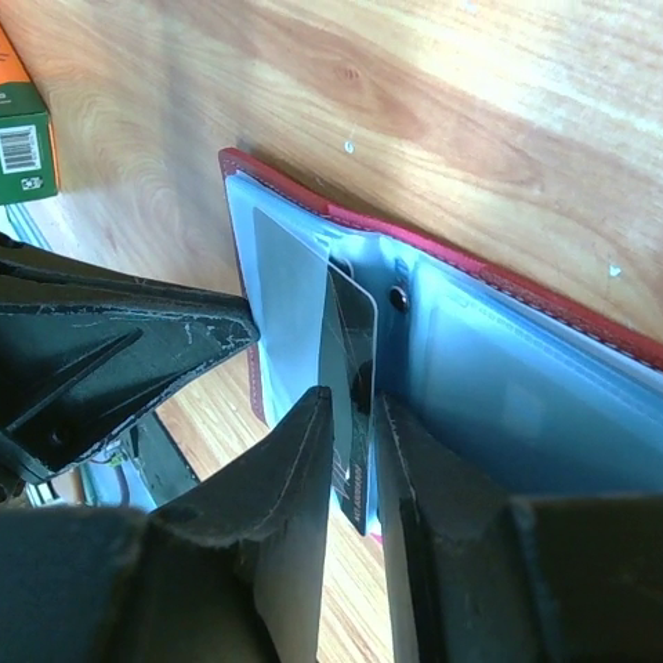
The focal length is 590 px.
> Sighting down the gripper, is the black card located at (350, 346) within 0.03 m of that line? Answer yes or no.
Yes
> How much further along its pointing direction must the tool tip go to reach the level of the black card located at (350, 346)? Report lengths in m.
0.007 m
